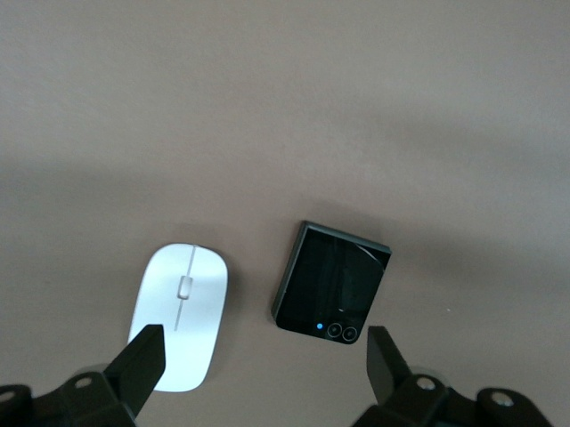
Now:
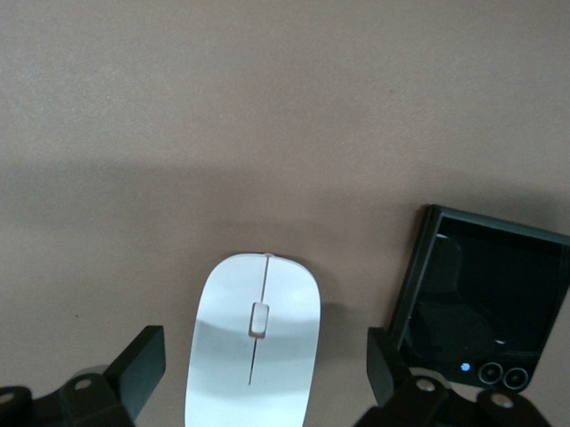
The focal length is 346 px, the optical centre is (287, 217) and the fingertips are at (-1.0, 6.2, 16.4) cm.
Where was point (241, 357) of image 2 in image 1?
[170, 312]
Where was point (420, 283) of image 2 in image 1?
[292, 270]
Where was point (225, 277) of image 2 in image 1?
[164, 259]
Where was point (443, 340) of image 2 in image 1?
[307, 308]
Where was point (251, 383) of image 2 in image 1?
[177, 330]
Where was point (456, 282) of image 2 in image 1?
[316, 271]
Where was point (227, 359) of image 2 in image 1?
[160, 313]
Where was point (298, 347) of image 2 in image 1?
[211, 306]
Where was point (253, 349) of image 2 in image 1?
[179, 306]
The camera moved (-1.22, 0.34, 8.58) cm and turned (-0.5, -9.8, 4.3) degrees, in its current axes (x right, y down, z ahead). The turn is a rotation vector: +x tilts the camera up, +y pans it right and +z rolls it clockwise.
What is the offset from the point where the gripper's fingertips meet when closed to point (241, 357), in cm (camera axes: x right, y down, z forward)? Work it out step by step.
Match in image 1: (170, 312)
Lens distortion: small
With the camera's turn undone = (170, 312) rotated by (0.5, 9.8, -4.3) degrees = (240, 311)
Parallax in y = 311 - 357 = -46 px
Pixels from centre = 311 - 217 = 94 px
Depth = (focal length · move down - pixels from centre · move ahead) / parallax = (346 · 0.34 - 94 · 8.58) / (-46) = (117.64 - 806.52) / (-46) = -688.88 / (-46) = 15.0 cm
Right of the camera = (x - centre x) · depth / focal length = (241 - 287) · 15.0 / 346 = -2.0 cm
Down from the camera = (y - centre y) · depth / focal length = (357 - 217) · 15.0 / 346 = 6.1 cm
Offset = (right, down, depth) - fingertips = (-2.0, 6.1, 15.0) - (-1.0, 6.2, 16.4) = (-1.0, -0.1, -1.4) cm
Would closing now pinch that exact spot? yes
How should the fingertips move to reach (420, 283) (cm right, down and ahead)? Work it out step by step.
Match in image 1: (292, 270)
Lens distortion: small
With the camera's turn undone = (292, 270) rotated by (0.5, 9.8, -4.3) degrees = (356, 265)
Parallax in x = 356 - 420 = -64 px
Pixels from centre = 356 - 287 = 69 px
Depth = (focal length · move right - pixels from centre · move ahead) / parallax = (346 · (-1.22) - 69 · 8.58) / (-64) = (-422.12 - 592.02) / (-64) = -1014.14 / (-64) = 15.8 cm
Right of the camera = (x - centre x) · depth / focal length = (420 - 287) · 15.8 / 346 = 6.1 cm
Down from the camera = (y - centre y) · depth / focal length = (283 - 217) · 15.8 / 346 = 3.0 cm
Offset = (right, down, depth) - fingertips = (6.1, 3.0, 15.8) - (-1.0, 6.2, 16.4) = (7.1, -3.2, -0.6) cm
Would closing now pinch that exact spot? no
